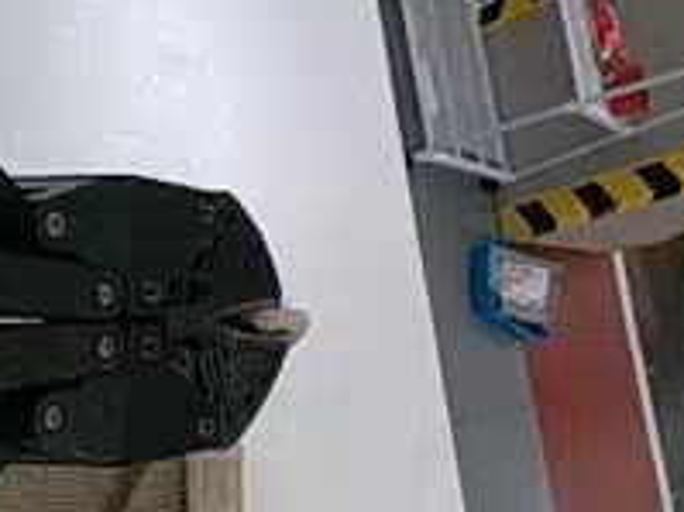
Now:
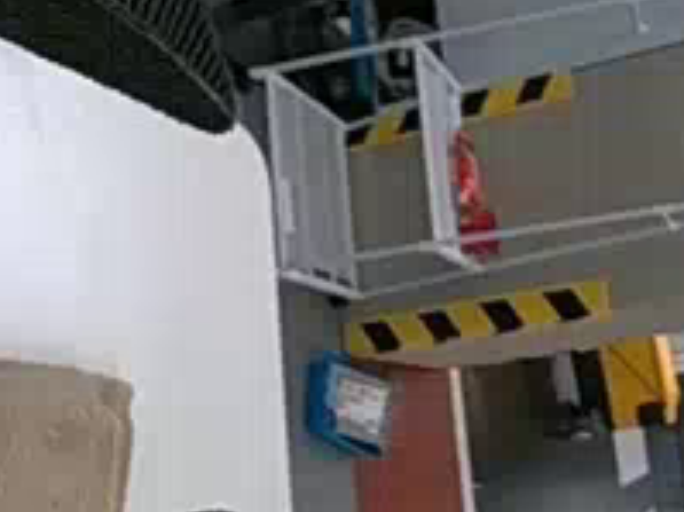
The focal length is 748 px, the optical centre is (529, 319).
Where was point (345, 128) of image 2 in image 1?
[478, 6]
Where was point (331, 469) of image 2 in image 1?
[502, 353]
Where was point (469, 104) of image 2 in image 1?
out of view
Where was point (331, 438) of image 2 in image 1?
[498, 319]
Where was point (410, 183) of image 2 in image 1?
[550, 53]
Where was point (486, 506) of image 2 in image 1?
[662, 398]
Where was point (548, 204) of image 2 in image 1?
out of view
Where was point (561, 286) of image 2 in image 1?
out of view
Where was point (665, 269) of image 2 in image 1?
out of view
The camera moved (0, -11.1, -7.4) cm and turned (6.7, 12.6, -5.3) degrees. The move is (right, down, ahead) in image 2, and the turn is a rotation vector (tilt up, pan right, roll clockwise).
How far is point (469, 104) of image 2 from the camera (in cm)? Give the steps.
Same point in image 1: out of view, so can't triangulate
Depth by eye ≈ 219.7 cm
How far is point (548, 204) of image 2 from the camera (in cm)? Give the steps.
Same point in image 1: out of view, so can't triangulate
Depth by eye ≈ 208.6 cm
